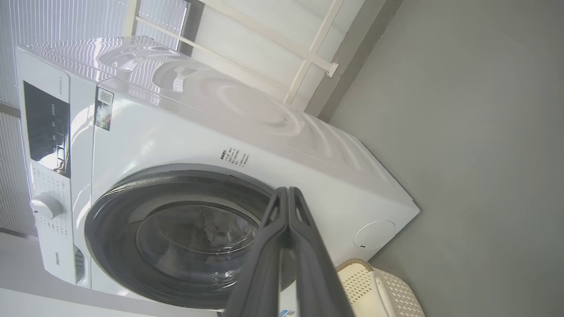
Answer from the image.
- Give me the depth of point 268,125.
1: 32 centimetres 2: 52 centimetres
- 2
- How far back from the lens is point 222,193?
1: 64 centimetres 2: 162 centimetres 3: 102 centimetres 4: 40 centimetres
- 4
- Seen from the camera, which is farther off, point 415,191 or point 186,97?
1: point 186,97 2: point 415,191
- 2
- I need to know which of point 369,53 and point 83,121 is farther from the camera.
1: point 83,121 2: point 369,53
- 2
- Checking: how far is point 63,118 from my camera right now?
1: 125 centimetres 2: 34 centimetres 3: 241 centimetres 4: 65 centimetres
- 2
